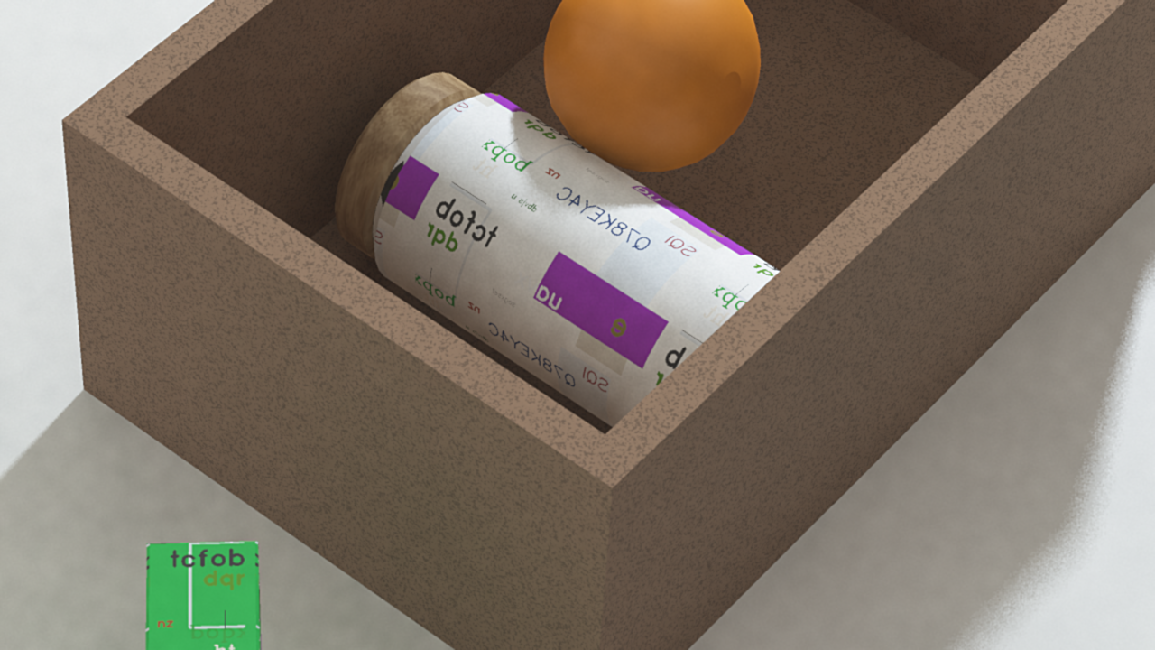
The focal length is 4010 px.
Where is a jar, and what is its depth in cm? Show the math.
Pixel: (538, 244)
Edges: (480, 339), (599, 158)
Size in pixels = √((599 - 480)² + (339 - 158)²) = 217 px
True size ≈ 6.5 cm
Depth = focal length × true size / size in pixels = 4010 × 6.5 / 217 = 120.1 cm
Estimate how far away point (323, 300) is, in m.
1.10
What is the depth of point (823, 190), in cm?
128.6
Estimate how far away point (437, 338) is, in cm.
108.6
